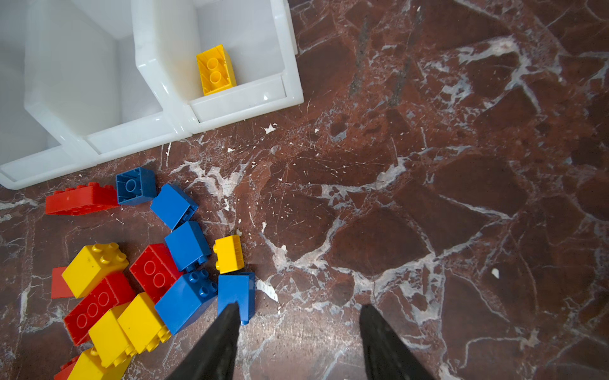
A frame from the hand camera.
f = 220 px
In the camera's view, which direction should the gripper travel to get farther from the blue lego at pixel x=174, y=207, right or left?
right
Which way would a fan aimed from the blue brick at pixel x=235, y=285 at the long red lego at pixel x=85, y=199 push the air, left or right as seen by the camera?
left
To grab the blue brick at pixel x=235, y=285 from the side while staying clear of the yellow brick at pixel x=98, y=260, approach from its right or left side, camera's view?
right
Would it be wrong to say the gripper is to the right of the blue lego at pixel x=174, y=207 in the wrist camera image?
no
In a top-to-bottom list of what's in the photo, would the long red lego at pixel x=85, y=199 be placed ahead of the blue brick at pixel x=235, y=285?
yes
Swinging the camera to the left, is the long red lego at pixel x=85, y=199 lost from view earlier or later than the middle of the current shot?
later
